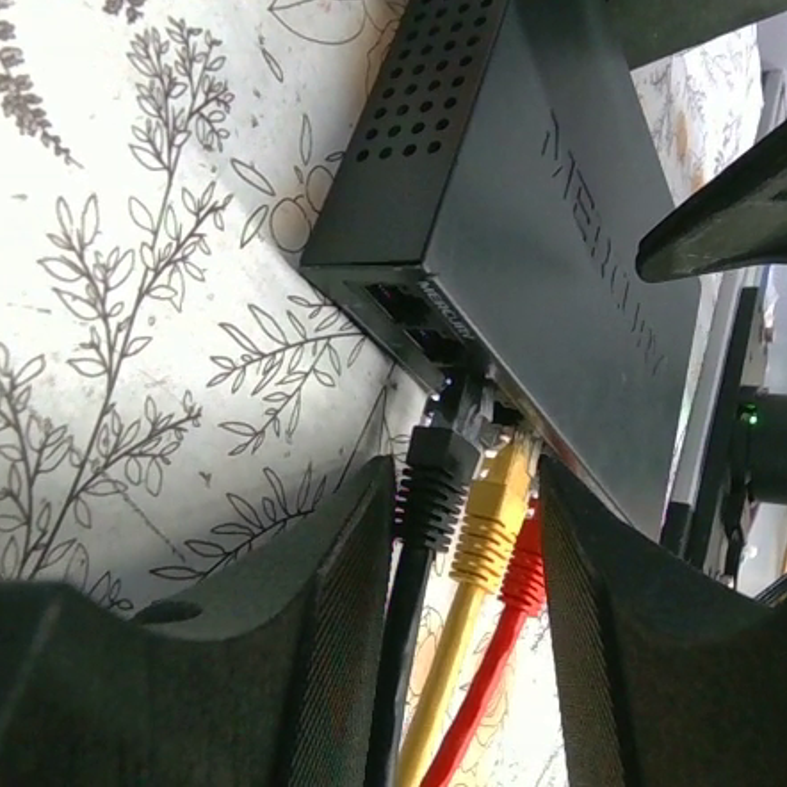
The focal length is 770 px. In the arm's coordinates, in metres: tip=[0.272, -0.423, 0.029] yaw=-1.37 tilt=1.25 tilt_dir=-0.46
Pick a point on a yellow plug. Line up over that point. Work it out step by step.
Yellow plug: at (503, 483)
Spot straight below the gripper: (466, 464)
Error right in the picture: about 0.006 m
Error up in the picture: about -0.004 m
Picture right, in the arm's axes = (cos(yaw), sin(yaw)) = (cos(-1.37), sin(-1.37)) = (0.199, -0.980)
Picture up, in the arm's axes = (-sin(yaw), cos(yaw)) = (0.980, 0.199)
Move = error right * picture right + error up * picture up = 0.006 * (0.199, -0.980) + (-0.004) * (0.980, 0.199) = (-0.003, -0.007) m
Target = tip + move = (0.272, -0.423) + (-0.003, -0.007) = (0.269, -0.430) m
Distance to move = sqrt((-0.003)^2 + (-0.007)^2) = 0.008 m
Lined up to begin with (within 0.02 m)? 0.008 < 0.02, so yes
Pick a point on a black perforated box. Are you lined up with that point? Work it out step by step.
Black perforated box: at (497, 200)
Spot straight below the gripper: (466, 464)
Error right in the picture: about -0.006 m (measured in the arm's xy plane; from this camera angle, the point appears right of the landing spot)
Error up in the picture: about 0.049 m
Picture right, in the arm's axes = (cos(yaw), sin(yaw)) = (cos(-1.37), sin(-1.37)) = (0.199, -0.980)
Picture up, in the arm's axes = (-sin(yaw), cos(yaw)) = (0.980, 0.199)
Move = error right * picture right + error up * picture up = -0.006 * (0.199, -0.980) + 0.049 * (0.980, 0.199) = (0.047, 0.016) m
Target = tip + move = (0.272, -0.423) + (0.047, 0.016) = (0.319, -0.407) m
Distance to move = sqrt(0.047^2 + 0.016^2) = 0.050 m
Lined up (within 0.02 m)? 0.050 >= 0.02, so no
